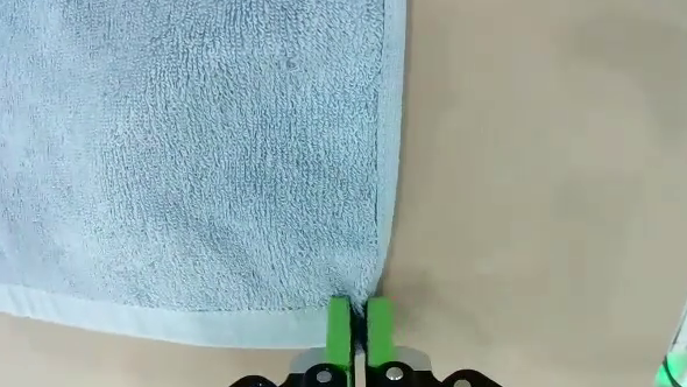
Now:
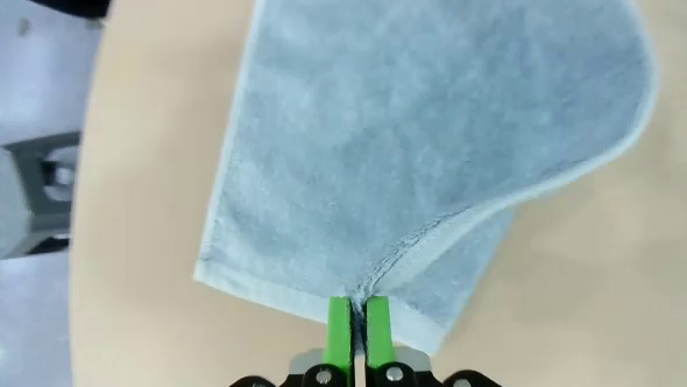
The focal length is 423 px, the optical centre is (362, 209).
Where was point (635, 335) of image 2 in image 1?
[437, 271]
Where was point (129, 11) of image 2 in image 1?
out of view
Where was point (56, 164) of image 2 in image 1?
out of view
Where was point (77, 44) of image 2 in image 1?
out of view
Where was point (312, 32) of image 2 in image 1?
out of view
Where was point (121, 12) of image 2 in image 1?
out of view
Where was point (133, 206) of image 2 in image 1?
out of view
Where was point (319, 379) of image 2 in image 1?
on the gripper
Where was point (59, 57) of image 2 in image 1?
out of view
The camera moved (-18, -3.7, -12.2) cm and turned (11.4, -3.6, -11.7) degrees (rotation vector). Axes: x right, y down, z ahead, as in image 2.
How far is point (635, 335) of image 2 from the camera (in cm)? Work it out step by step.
Same point in image 1: (437, 271)
Lens distortion: too large to triangulate
Estimated depth ≈ 26.7 cm
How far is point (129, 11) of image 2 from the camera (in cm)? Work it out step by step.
Same point in image 1: out of view, so can't triangulate
Estimated depth ≈ 27.1 cm
